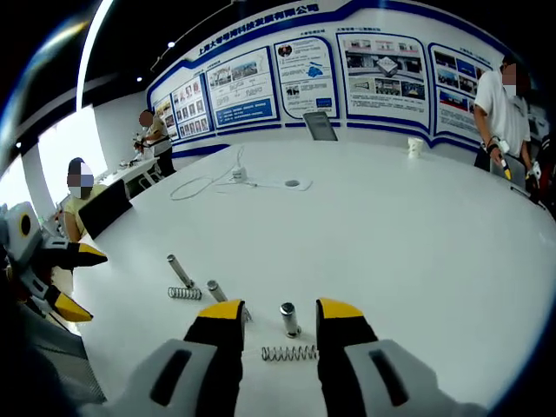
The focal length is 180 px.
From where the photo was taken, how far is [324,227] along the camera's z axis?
306mm

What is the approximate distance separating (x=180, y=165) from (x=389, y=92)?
421.8 centimetres

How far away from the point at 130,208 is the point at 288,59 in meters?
2.19

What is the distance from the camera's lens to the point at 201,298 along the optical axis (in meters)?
0.21

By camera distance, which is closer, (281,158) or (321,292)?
(321,292)

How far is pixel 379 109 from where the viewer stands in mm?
1504

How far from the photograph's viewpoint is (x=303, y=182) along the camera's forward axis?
1.545ft

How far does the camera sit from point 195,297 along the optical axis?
20.8 centimetres

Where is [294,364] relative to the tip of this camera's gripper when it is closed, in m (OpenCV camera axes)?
(0.008, 0.082, 0.006)

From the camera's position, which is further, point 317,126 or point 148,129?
point 148,129

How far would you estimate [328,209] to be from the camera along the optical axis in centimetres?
35.0

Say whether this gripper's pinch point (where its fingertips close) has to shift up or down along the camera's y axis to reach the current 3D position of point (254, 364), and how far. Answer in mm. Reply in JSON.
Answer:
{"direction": "down", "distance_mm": 86}

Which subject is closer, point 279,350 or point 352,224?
point 279,350

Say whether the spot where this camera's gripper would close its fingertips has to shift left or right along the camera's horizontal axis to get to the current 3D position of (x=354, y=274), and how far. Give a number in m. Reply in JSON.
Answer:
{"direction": "right", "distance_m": 0.091}

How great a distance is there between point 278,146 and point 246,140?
1866mm

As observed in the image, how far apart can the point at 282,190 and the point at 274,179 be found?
0.09 metres

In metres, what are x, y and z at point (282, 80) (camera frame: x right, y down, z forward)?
(0.019, -1.631, 1.778)

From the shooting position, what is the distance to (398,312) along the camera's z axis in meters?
0.15

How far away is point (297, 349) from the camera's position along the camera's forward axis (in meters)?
0.14

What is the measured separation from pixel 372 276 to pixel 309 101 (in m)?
2.15

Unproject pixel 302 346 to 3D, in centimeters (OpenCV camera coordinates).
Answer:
(2.2, 13.2, 14.8)

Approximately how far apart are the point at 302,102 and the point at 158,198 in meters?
1.95

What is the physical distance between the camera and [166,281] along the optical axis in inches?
9.27

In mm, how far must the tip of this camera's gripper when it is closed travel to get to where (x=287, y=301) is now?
82

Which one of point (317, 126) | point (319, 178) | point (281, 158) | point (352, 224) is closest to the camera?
point (352, 224)

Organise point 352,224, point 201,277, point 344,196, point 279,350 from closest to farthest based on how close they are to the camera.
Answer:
point 279,350
point 201,277
point 352,224
point 344,196

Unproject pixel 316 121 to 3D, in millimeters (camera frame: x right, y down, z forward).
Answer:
(265, -701, 1222)
